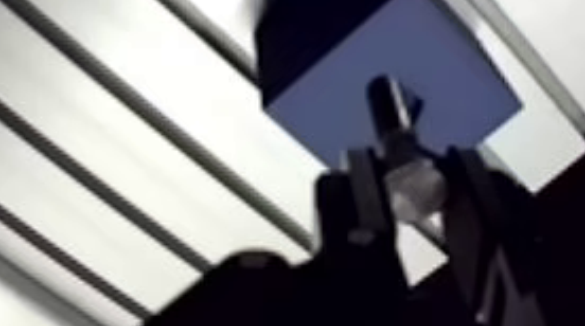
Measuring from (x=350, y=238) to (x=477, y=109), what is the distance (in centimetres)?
18.9

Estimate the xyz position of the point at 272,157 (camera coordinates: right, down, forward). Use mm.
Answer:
(-10, -3, 402)

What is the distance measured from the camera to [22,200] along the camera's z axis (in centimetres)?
40.3

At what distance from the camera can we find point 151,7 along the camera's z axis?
35.4cm

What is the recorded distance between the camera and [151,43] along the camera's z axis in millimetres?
363

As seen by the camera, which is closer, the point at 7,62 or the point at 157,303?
the point at 7,62

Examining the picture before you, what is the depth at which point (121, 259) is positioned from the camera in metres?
0.429

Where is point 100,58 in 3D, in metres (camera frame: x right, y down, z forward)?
(-0.088, -0.048, 0.364)

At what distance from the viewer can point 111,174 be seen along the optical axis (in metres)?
0.400

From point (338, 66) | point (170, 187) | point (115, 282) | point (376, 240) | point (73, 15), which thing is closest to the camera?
point (376, 240)

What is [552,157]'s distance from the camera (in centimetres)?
41.9

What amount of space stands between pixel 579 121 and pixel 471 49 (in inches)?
5.78

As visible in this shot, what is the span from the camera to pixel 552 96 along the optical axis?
40.6cm

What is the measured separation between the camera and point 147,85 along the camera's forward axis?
0.375 m

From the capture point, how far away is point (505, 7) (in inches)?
14.50

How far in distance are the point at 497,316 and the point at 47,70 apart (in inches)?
11.00

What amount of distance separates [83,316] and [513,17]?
284 millimetres

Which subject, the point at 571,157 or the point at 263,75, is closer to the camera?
the point at 263,75

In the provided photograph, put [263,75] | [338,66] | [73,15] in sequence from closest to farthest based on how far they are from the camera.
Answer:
[338,66] < [263,75] < [73,15]

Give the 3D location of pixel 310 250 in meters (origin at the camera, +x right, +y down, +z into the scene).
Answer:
(0.010, 0.048, 0.439)

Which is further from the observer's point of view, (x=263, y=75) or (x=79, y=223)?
(x=79, y=223)

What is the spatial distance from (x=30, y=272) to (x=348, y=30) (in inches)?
9.47

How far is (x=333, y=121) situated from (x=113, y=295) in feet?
0.662
